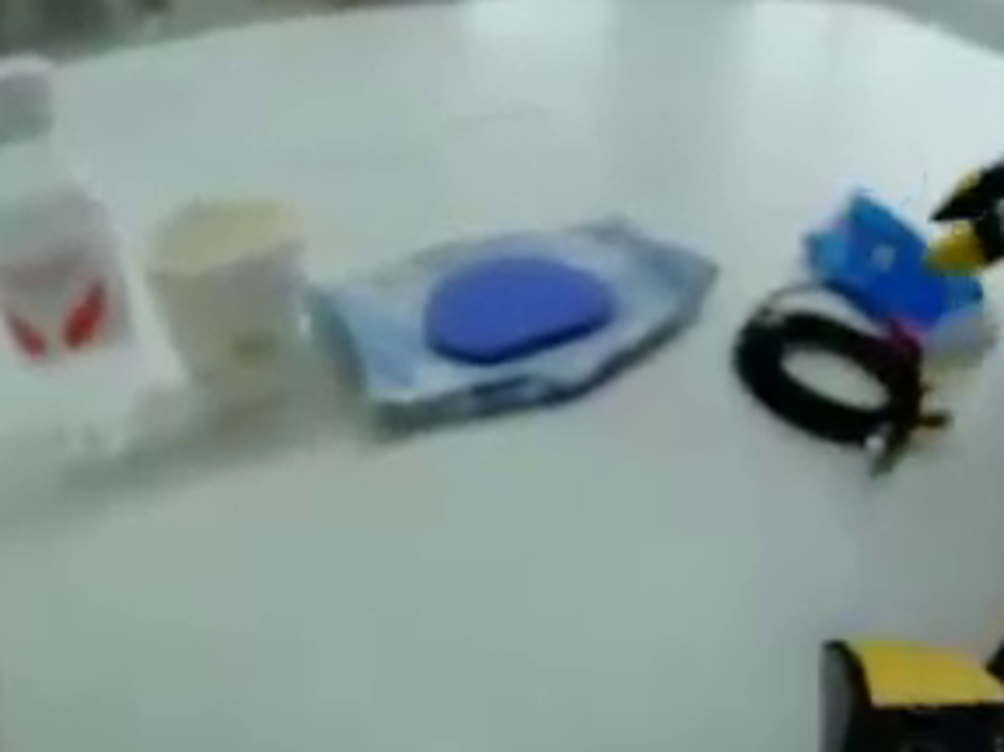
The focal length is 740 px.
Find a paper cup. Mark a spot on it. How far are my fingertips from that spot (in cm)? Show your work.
Where the fingertips would meet: pixel (379, 630), depth ≈ 12.4 cm
Paper cup: pixel (222, 257), depth ≈ 30.0 cm
Ahead = object depth − fingertip depth = 30.0 − 12.4 = 17.6 cm
Right of the fingertips ≈ -6.8 cm
Down from the fingertips ≈ -8.7 cm
Total distance = √(ahead² + right² + down²) = √(17.6² + (-6.8)² + (-8.7)²) = 20.8 cm
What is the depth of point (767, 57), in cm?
95.1
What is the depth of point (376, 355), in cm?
35.7
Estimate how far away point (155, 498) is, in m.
0.30
